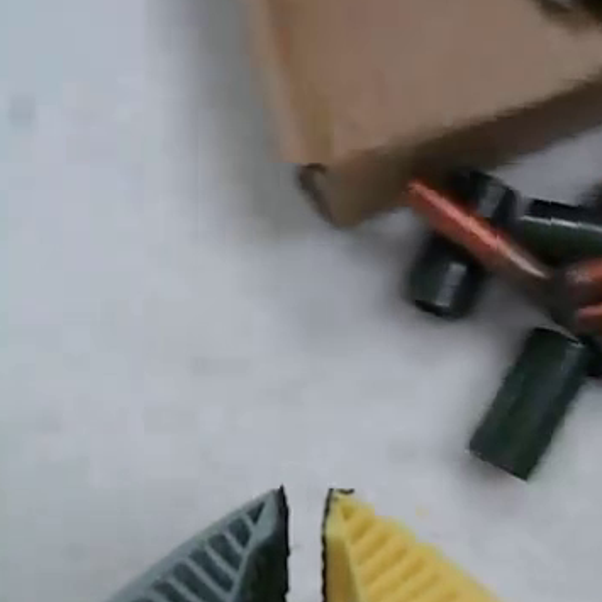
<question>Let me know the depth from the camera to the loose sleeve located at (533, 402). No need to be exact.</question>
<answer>Roughly 8 in.</answer>
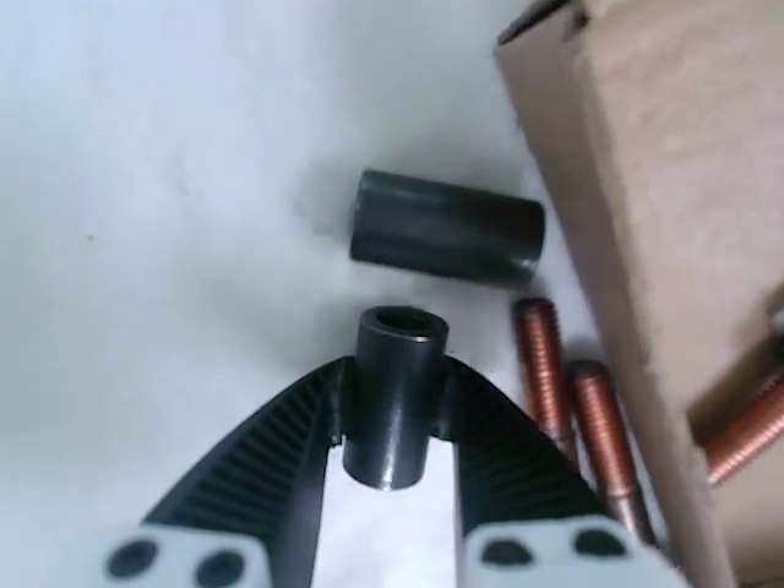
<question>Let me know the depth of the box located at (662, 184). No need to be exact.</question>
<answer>Roughly 5 in.</answer>
